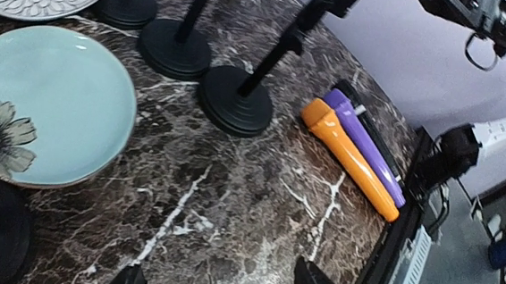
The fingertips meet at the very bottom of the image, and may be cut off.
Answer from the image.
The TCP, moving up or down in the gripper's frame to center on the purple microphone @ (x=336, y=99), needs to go 80 millimetres down.
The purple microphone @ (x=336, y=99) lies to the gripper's right.
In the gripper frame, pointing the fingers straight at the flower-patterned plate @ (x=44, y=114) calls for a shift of 172 millimetres left and 24 millimetres down.
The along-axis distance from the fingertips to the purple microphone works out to 385 millimetres.
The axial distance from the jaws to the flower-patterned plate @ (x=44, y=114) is 190 millimetres.
